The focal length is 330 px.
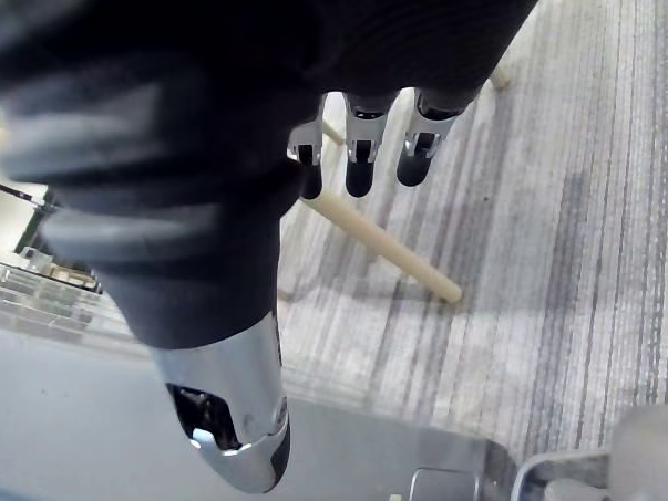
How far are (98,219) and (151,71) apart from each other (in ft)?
0.075

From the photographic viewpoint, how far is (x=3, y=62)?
1.48 inches

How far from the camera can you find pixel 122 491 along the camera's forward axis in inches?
5.34

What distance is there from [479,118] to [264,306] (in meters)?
0.568

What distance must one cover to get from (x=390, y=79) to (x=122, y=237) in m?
0.057

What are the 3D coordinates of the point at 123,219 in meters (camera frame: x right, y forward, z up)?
(-0.030, 0.047, 0.004)

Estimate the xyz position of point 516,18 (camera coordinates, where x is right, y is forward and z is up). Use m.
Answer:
(0.034, 0.066, 0.044)

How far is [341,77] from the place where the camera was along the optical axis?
0.062 meters

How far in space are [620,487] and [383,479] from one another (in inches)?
5.77

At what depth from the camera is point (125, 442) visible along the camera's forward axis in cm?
15.3

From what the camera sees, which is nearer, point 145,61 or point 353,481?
point 145,61

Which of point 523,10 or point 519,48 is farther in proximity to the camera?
point 519,48

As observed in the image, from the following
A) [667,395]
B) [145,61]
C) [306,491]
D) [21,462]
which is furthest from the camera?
[667,395]

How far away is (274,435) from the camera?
72 mm

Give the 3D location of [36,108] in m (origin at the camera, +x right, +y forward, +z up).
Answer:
(-0.038, 0.041, 0.018)

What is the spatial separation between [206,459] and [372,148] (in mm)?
145

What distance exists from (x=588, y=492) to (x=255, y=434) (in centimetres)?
26.9

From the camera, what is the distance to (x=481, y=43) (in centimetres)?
6.6

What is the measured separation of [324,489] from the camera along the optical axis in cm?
19.9

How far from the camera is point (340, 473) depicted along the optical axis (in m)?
0.214

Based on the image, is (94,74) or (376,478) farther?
(376,478)

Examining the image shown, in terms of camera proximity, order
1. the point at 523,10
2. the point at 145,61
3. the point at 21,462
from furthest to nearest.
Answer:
1. the point at 21,462
2. the point at 523,10
3. the point at 145,61

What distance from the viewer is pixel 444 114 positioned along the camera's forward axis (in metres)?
0.124
